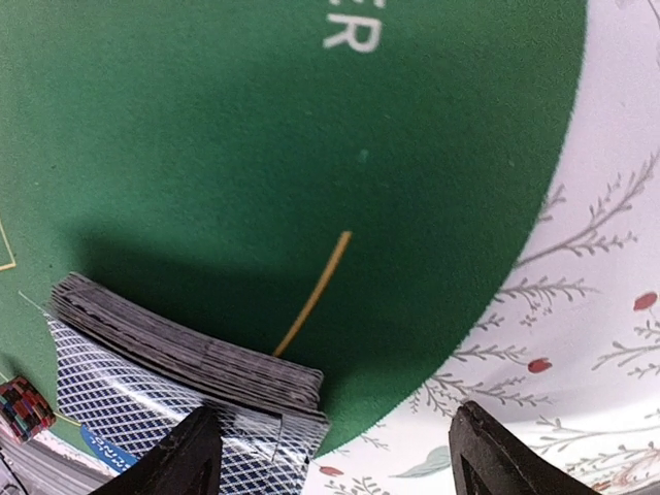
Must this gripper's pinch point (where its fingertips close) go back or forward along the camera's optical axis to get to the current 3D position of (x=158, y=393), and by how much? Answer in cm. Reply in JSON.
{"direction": "back", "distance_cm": 2.0}

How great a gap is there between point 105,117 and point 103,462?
0.714 ft

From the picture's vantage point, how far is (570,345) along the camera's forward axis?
78 mm

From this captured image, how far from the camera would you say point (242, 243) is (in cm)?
8.2

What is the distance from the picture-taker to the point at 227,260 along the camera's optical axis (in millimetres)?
85

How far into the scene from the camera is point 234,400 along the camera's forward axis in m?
0.07

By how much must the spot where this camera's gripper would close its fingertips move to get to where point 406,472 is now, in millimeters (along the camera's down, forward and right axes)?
(30, 14, 26)

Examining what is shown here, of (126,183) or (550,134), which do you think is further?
(126,183)

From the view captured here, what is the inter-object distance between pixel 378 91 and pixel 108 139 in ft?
0.23

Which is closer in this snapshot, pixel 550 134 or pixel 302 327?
pixel 550 134

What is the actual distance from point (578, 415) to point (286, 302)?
10.1 cm

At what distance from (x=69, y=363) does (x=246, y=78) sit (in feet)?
0.30

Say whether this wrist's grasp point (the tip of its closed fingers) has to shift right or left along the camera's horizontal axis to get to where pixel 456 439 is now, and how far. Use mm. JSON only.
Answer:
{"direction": "right", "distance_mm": 37}

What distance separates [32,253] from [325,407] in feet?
0.40

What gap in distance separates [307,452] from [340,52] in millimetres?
88

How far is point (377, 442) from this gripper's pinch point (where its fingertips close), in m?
0.02

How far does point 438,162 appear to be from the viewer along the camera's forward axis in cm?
6.7

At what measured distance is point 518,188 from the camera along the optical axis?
2.58 inches

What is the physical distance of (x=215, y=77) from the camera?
68 mm

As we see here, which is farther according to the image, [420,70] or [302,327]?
[302,327]

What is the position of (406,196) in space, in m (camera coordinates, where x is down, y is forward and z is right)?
(-0.010, 0.071, 0.015)

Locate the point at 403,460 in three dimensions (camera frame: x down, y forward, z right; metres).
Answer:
(0.075, 0.105, 0.025)

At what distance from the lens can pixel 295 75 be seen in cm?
6.6

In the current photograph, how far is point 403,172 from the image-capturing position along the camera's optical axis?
6.9cm

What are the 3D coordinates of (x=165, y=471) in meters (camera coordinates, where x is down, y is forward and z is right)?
(0.050, 0.060, -0.037)
